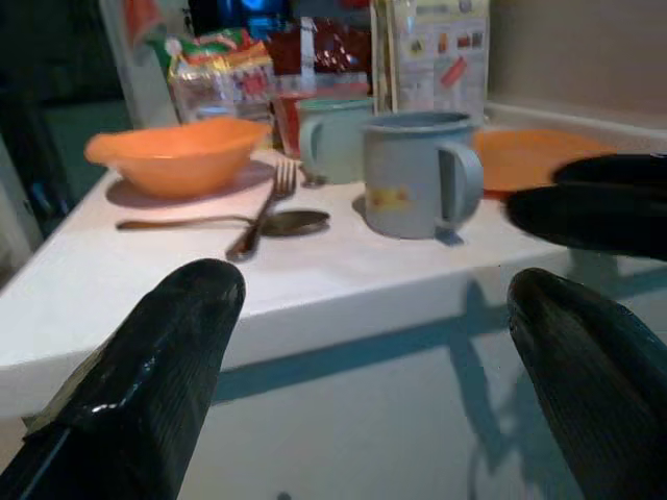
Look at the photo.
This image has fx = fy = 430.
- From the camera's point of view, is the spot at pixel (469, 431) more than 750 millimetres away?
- no
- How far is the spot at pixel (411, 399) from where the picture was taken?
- About 33.1 centimetres from the camera.
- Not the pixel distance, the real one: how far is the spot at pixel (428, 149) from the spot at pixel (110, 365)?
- About 25.0 centimetres, straight-line.
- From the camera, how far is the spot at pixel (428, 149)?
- About 27.9 centimetres.
